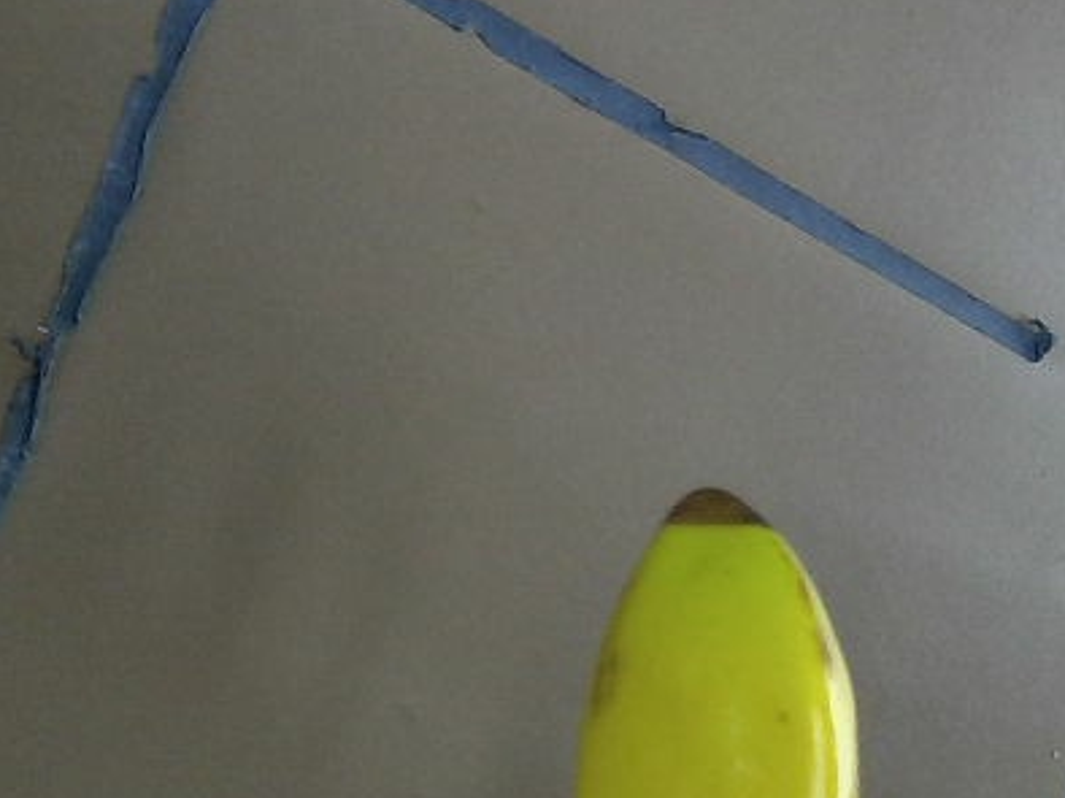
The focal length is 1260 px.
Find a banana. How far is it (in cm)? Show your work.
Pixel: (717, 783)
Edges: (583, 753), (855, 772)
Size in the image = √((855 − 583)² + (772 − 753)²) = 273 px
Real size ≈ 3.3 cm
Depth = focal length × real size ÷ size in the image = 1260 × 3.3 ÷ 273 = 15.2 cm
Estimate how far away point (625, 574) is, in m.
0.345
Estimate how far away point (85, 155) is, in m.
0.258
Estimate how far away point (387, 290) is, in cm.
29.9
